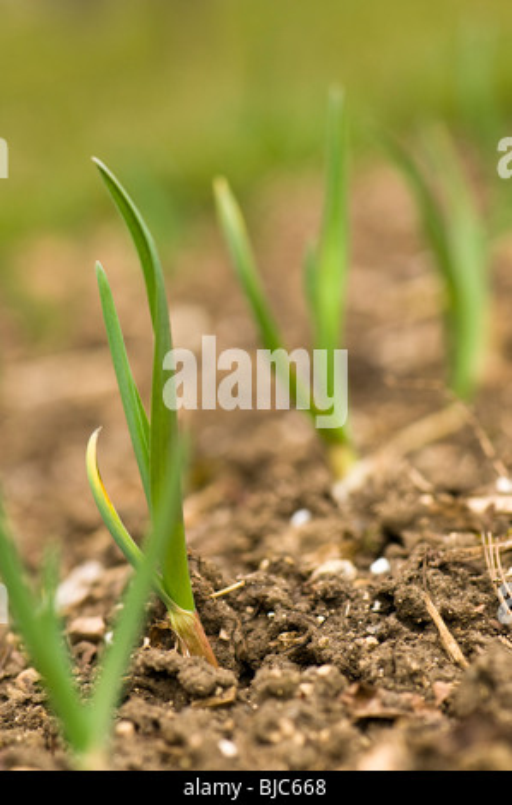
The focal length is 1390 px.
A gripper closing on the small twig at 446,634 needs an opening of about 3 millimetres.
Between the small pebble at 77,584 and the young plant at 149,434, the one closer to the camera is the young plant.
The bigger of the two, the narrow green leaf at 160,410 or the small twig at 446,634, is the narrow green leaf.
